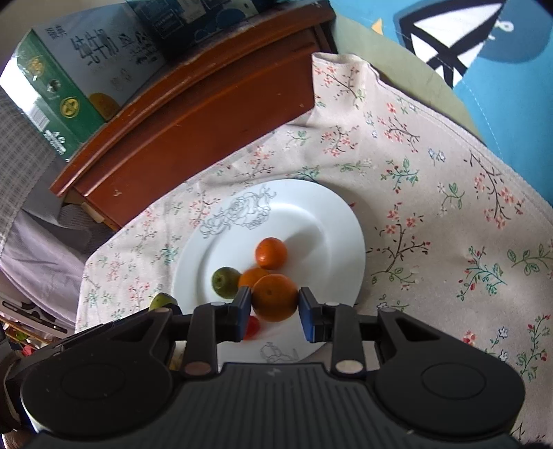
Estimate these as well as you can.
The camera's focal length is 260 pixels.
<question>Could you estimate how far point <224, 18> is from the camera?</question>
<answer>It's about 34.9 centimeters away.</answer>
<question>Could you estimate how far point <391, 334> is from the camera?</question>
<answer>It's about 6.9 centimeters away.</answer>
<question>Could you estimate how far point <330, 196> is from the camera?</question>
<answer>It's about 24.5 centimeters away.</answer>
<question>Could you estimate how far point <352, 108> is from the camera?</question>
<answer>It's about 28.2 centimeters away.</answer>
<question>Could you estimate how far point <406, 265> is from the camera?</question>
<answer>It's about 18.8 centimeters away.</answer>
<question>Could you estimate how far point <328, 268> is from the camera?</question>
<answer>It's about 21.3 centimeters away.</answer>
